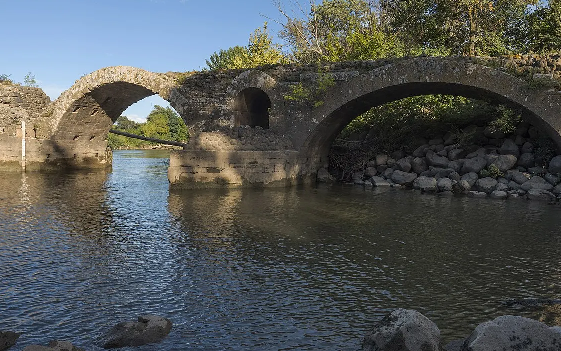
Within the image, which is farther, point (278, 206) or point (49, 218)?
point (278, 206)

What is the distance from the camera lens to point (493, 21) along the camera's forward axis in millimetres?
25591

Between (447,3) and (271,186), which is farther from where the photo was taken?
(447,3)

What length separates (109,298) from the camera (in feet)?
18.9

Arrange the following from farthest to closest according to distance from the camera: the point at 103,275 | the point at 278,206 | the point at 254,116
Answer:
the point at 254,116
the point at 278,206
the point at 103,275

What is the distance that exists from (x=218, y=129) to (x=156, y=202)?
15.4 feet

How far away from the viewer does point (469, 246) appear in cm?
857

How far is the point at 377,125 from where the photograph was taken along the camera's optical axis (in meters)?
21.0

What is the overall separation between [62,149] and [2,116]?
2.80 metres

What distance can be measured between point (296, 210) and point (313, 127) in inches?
201

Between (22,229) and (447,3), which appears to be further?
(447,3)

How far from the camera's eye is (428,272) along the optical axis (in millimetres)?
6967

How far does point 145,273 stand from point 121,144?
50.1 m

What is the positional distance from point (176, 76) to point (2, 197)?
7556 millimetres

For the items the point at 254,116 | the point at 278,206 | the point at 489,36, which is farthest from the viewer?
the point at 489,36

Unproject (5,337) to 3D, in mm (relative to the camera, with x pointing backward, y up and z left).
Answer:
(-4459, -1407, 2416)

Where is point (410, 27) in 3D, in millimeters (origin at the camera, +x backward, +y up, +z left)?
(-28088, 8686, -7570)

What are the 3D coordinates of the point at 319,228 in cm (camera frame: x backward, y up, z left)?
(-1001, -104, -77)

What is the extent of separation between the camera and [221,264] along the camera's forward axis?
734cm

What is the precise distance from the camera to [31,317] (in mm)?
5107

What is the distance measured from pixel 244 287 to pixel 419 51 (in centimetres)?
2179

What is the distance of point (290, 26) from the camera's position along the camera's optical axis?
1226 inches

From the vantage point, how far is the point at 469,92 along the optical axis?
16.3 m
